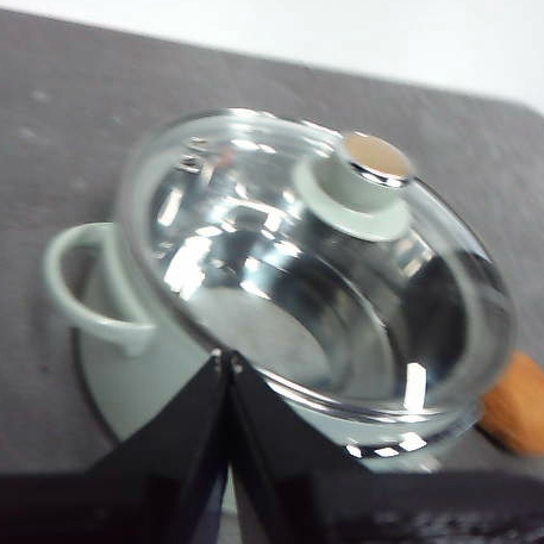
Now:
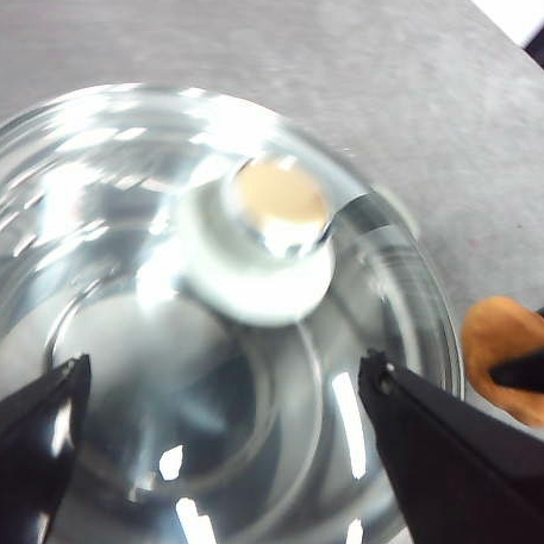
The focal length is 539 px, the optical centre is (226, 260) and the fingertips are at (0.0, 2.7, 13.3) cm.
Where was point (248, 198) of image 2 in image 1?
[354, 155]
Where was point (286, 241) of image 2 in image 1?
[379, 175]
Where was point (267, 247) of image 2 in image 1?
[367, 176]
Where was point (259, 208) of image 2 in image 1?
[362, 161]
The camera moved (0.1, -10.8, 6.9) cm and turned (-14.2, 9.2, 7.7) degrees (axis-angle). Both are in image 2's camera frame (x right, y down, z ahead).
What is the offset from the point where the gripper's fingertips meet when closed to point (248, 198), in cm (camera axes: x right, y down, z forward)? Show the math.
Match in image 1: (354, 155)
Lens distortion: small
With the camera's turn undone = (354, 155) rotated by (14.2, -9.2, -7.7) degrees = (247, -1)
Parallax in y = -1 - 198 = -199 px
Pixels from centre = -1 - 260 = -261 px
Depth = (focal length * move down - pixels from centre * move ahead) / parallax = (539 * (-10.8) - (-261) * 6.9) / (-199) = (-5821.2 - (-1800.9)) / (-199) = -4020.3 / (-199) = 20.2 cm
Right of the camera = (x - centre x) * depth / focal length = (248 - 226) * 20.2 / 539 = 0.8 cm
Down from the camera = (y - centre y) * depth / focal length = (198 - 260) * 20.2 / 539 = -2.3 cm
From the fingertips = (right, down, depth) - fingertips = (0.8, -2.3, 20.2) - (0.0, 2.7, 13.3) = (0.8, -5.0, 6.9) cm
Between the fingers? no
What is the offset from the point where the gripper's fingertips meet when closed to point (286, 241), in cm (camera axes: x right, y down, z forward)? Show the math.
Match in image 1: (379, 175)
Lens distortion: small
With the camera's turn undone = (379, 175) rotated by (14.2, -9.2, -7.7) degrees = (274, 19)
Parallax in y = 19 - 241 = -222 px
Pixels from centre = 19 - 260 = -241 px
Depth = (focal length * move down - pixels from centre * move ahead) / parallax = (539 * (-10.8) - (-241) * 6.9) / (-222) = (-5821.2 - (-1662.9)) / (-222) = -4158.3 / (-222) = 18.7 cm
Right of the camera = (x - centre x) * depth / focal length = (286 - 226) * 18.7 / 539 = 2.1 cm
Down from the camera = (y - centre y) * depth / focal length = (241 - 260) * 18.7 / 539 = -0.7 cm
From the fingertips = (right, down, depth) - fingertips = (2.1, -0.7, 18.7) - (0.0, 2.7, 13.3) = (2.1, -3.4, 5.4) cm
Between the fingers? no
